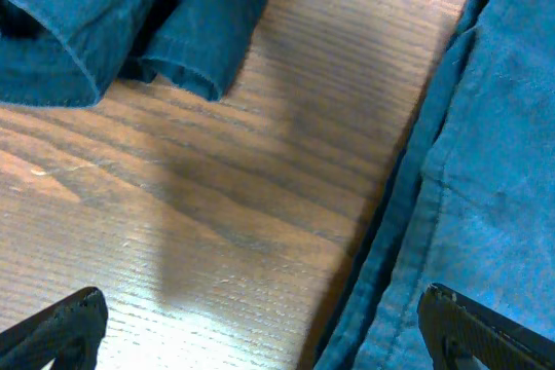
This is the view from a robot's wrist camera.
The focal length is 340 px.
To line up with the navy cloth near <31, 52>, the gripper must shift left.
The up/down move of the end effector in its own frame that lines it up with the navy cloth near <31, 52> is 0.060m up.
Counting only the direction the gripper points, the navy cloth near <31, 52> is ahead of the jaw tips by 0.087m.
